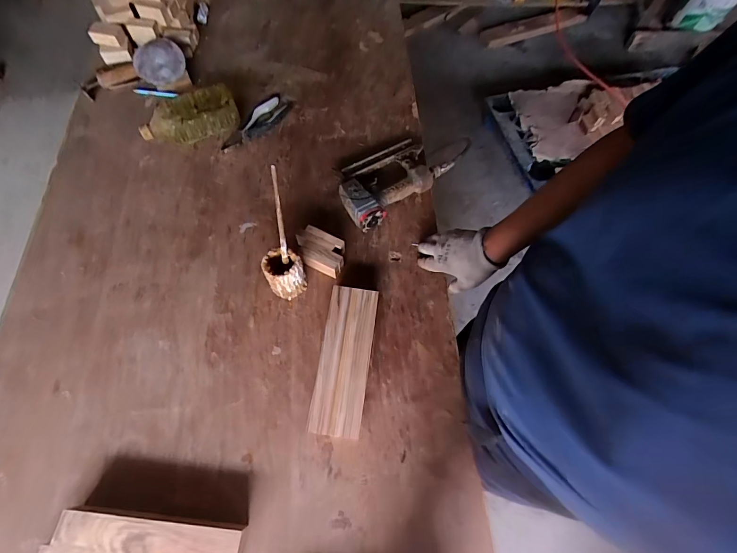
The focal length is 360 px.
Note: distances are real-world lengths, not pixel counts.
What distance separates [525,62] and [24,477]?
2.459 m

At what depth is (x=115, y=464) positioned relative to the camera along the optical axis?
1.873ft

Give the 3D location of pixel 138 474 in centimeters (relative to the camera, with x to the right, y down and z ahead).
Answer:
(-36.0, 30.9, 56.8)

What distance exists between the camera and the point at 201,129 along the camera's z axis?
0.803 meters

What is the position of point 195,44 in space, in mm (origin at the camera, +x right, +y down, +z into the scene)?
(-431, -578, 907)

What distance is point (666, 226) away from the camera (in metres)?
0.219

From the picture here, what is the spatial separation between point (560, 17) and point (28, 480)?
2660mm

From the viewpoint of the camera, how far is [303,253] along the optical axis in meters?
0.695

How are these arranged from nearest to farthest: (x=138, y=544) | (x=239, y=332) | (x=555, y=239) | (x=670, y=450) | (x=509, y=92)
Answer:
(x=670, y=450)
(x=555, y=239)
(x=138, y=544)
(x=239, y=332)
(x=509, y=92)

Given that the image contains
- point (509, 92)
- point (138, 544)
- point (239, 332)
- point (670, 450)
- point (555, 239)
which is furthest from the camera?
point (509, 92)

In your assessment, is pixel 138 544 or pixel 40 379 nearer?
pixel 138 544

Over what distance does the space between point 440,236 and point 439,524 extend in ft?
1.545

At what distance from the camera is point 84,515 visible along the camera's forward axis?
1.669 ft

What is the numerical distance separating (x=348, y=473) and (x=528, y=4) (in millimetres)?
2380

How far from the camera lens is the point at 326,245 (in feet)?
2.314

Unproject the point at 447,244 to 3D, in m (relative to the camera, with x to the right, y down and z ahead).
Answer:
(0.138, -0.057, 0.638)

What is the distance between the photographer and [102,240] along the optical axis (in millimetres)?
712

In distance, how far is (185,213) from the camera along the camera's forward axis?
76.1 centimetres

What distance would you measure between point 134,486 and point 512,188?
1.769 meters

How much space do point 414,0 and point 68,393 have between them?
7.074 ft

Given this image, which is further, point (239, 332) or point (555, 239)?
point (239, 332)

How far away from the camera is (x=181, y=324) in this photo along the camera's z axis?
2.188 feet

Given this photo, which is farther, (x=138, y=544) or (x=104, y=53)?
(x=104, y=53)
